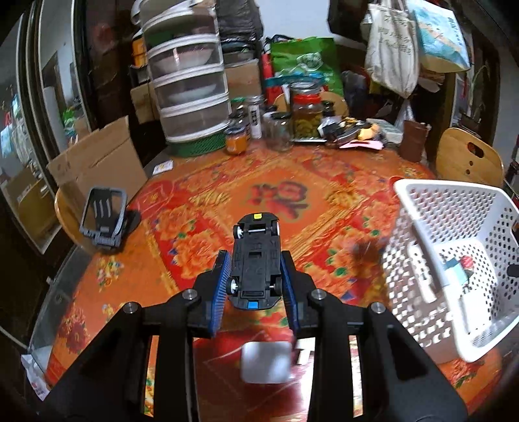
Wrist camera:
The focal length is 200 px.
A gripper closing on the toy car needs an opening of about 0.028 m.
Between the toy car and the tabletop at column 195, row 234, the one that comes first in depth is the toy car.
